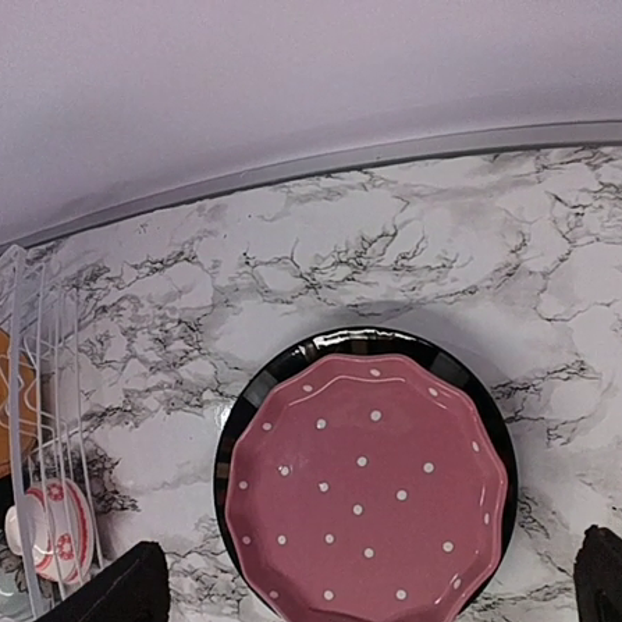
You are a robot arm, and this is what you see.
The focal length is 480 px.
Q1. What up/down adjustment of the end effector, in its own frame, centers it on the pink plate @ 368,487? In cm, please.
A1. 13.8 centimeters down.

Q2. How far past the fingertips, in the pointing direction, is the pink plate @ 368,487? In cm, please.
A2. Approx. 16.3 centimeters.

